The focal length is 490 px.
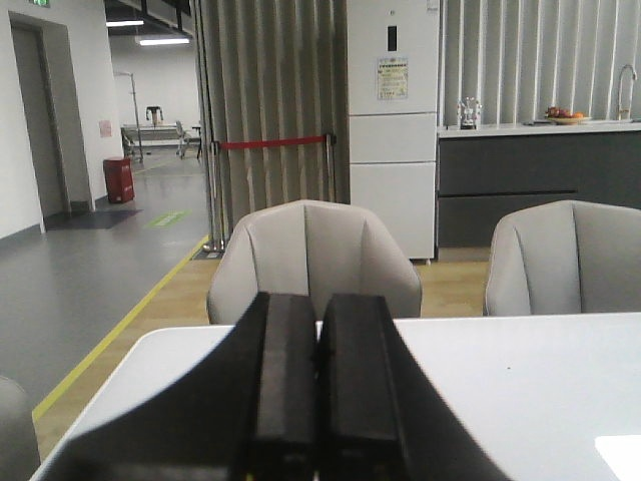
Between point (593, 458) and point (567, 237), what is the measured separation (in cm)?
64.1

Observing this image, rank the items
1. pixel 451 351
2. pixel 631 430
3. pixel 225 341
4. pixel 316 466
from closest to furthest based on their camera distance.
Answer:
pixel 316 466
pixel 225 341
pixel 631 430
pixel 451 351

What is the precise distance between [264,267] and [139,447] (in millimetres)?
1120

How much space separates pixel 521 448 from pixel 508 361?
204mm

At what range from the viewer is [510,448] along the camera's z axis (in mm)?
589

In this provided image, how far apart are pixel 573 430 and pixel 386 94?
9.139 ft

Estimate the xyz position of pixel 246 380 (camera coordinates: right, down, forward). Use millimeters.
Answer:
(-12, 27, 82)

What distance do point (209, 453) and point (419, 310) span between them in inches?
42.55

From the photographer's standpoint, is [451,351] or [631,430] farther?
[451,351]

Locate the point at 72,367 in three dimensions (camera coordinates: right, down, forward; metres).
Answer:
(-1.123, 0.672, 2.237)

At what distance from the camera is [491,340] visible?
84.3cm

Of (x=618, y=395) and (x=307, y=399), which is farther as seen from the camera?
(x=618, y=395)

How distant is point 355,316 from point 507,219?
1.116 meters

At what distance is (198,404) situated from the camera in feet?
0.245

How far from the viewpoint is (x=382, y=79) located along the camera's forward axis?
316.4cm

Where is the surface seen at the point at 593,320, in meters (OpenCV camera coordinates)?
(0.496, 0.186, 0.903)

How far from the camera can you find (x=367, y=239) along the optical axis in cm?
118.4

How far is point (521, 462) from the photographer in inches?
22.28

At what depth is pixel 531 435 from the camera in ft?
1.997

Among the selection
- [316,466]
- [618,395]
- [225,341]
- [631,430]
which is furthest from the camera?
[618,395]

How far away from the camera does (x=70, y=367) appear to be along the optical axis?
88.08 inches

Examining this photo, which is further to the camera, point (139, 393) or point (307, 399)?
point (139, 393)

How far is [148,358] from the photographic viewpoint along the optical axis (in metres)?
0.814
